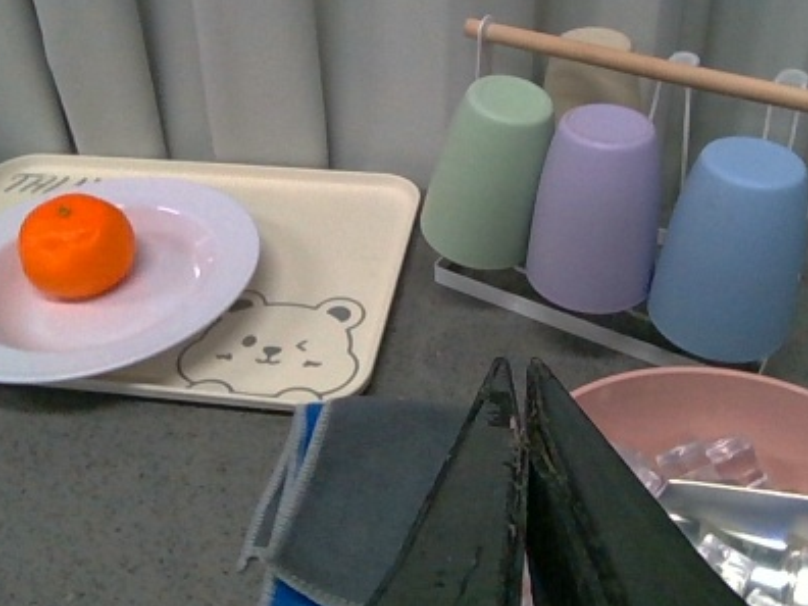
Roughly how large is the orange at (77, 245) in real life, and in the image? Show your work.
True size ≈ 7.2 cm
Edge pixels: (77, 194), (77, 298)
Apparent size = 298 - 194 = 104 px
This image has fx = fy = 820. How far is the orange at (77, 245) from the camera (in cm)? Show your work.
Distance = focal length × true size / apparent size = 820 × 7.2 / 104 = 56.8 cm
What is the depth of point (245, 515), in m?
0.421
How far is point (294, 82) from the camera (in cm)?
66.7
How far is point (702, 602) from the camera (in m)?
0.063
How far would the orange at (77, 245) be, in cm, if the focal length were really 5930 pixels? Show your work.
Distance = focal length × true size / apparent size = 5930 × 7.2 / 104 = 410.5 cm
